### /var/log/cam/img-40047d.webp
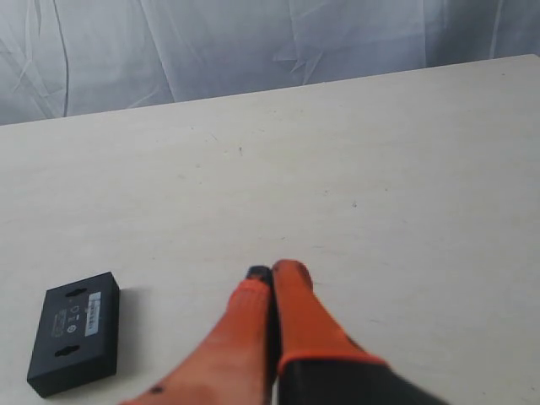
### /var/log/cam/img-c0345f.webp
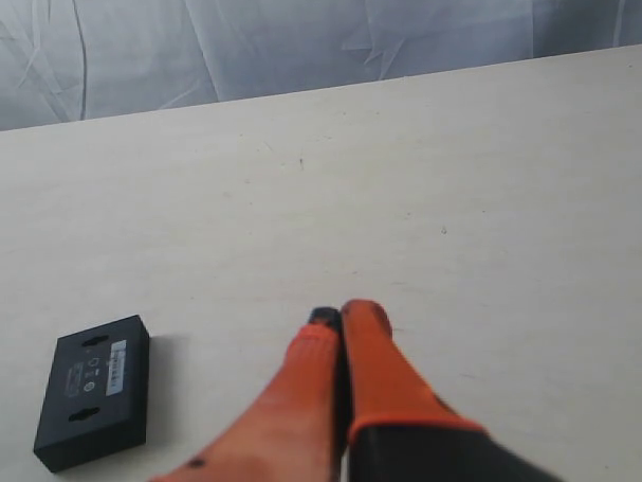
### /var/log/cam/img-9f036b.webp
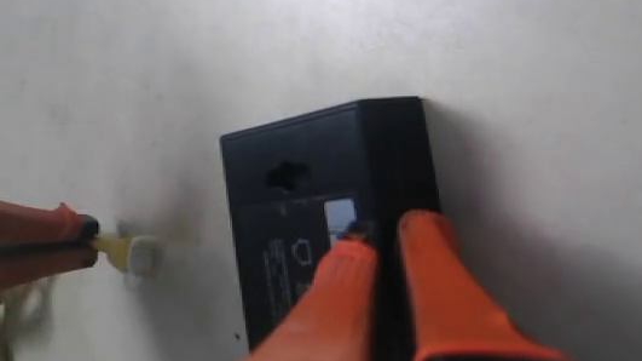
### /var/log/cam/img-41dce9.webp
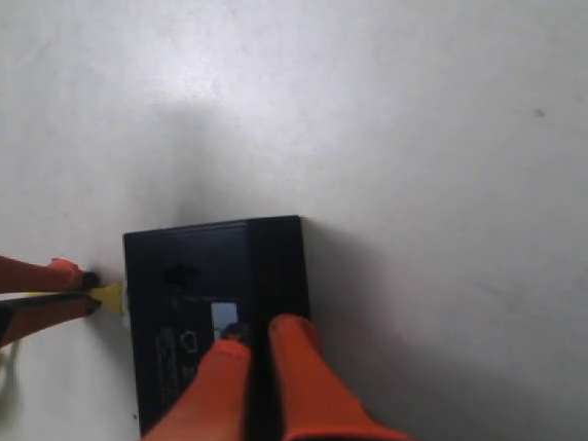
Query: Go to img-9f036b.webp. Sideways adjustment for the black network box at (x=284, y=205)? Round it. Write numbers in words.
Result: One inch left
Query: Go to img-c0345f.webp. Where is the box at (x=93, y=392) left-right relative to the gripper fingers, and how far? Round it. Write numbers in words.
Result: Six inches left
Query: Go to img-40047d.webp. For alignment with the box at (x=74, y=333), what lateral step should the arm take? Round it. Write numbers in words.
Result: Five inches left
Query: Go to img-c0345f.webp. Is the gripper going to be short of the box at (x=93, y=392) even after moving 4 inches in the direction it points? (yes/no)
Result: Yes
